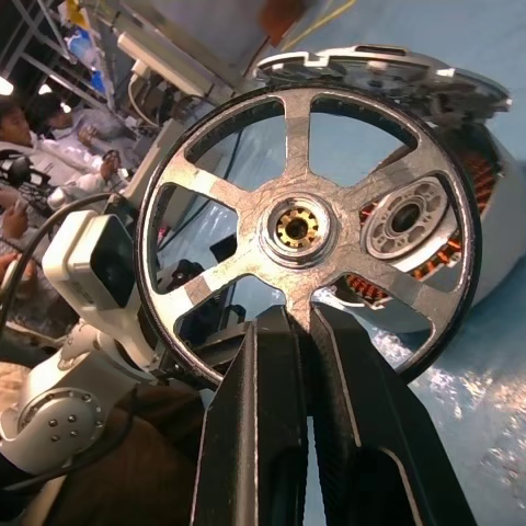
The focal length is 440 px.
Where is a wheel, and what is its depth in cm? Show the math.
Pixel: (301, 240)
Opposite edges: (134, 235), (478, 229)
Span in the image = sqrt((478 - 134)^2 + (235 - 229)^2) = 344 px
Physical span ≈ 8.0 cm
Depth = focal length * physical span / span in the image = 440 * 8.0 / 344 = 10.2 cm
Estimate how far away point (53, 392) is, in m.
0.25
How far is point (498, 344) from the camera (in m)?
0.17
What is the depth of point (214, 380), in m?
0.10
